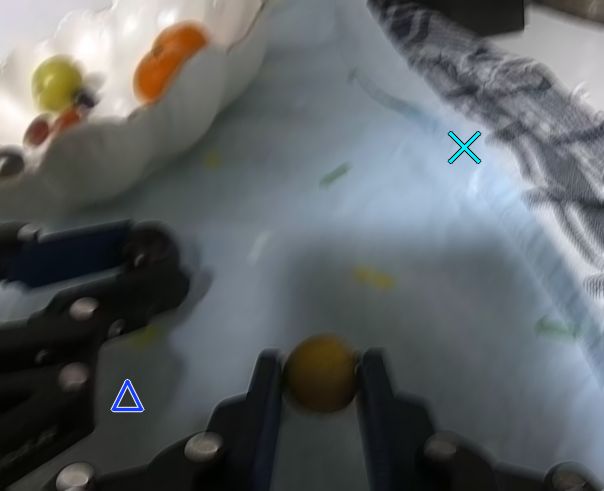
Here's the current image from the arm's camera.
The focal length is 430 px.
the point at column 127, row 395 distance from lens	0.147 m
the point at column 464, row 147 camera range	0.184 m
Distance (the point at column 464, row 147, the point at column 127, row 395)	0.176 m
